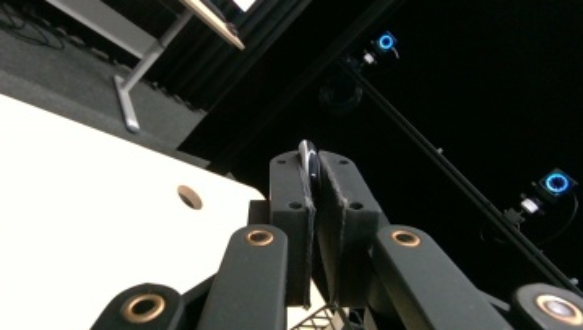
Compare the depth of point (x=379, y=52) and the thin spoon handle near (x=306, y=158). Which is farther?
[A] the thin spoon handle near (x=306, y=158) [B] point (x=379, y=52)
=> B
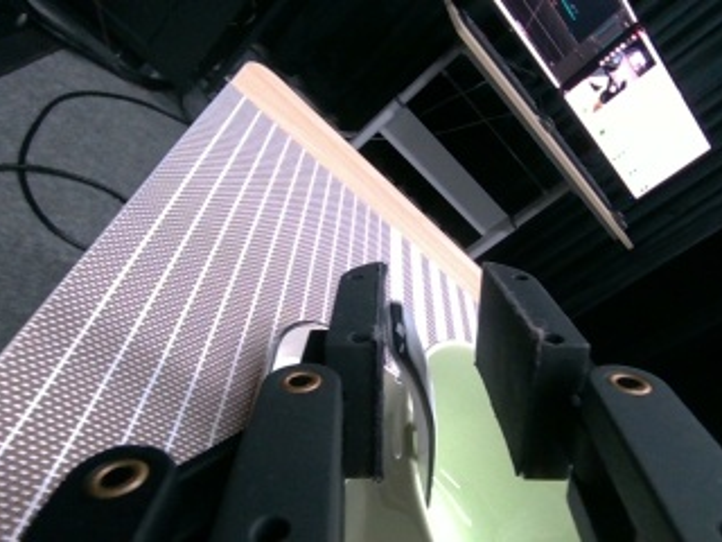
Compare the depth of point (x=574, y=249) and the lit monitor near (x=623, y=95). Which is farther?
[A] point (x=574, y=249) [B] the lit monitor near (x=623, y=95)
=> A
